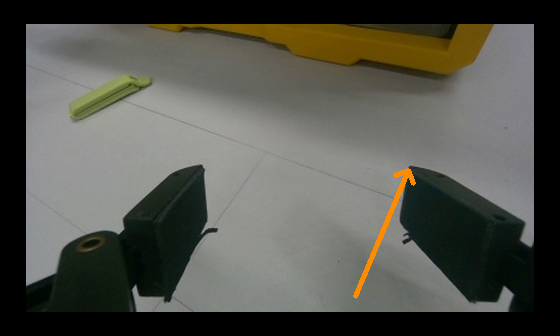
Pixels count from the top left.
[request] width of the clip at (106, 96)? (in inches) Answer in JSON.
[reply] {"estimate_in": 0.6}
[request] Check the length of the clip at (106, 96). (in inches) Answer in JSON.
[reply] {"estimate_in": 2.5}
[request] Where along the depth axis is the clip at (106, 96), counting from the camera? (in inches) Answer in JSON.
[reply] {"estimate_in": 8.2}
